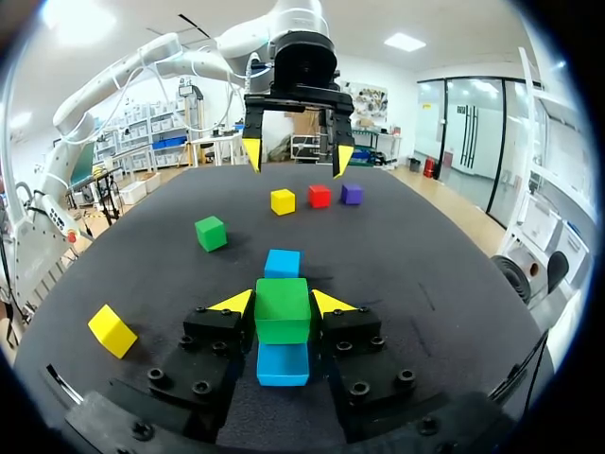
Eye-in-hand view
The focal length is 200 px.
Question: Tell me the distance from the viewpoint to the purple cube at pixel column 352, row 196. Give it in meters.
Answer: 0.354

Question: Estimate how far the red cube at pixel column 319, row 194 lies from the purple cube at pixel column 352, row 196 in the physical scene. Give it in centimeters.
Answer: 6.5

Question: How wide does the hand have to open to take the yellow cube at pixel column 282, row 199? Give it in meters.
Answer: 0.038

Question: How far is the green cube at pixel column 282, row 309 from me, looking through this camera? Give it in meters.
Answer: 0.093

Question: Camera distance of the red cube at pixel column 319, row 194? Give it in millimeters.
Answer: 338

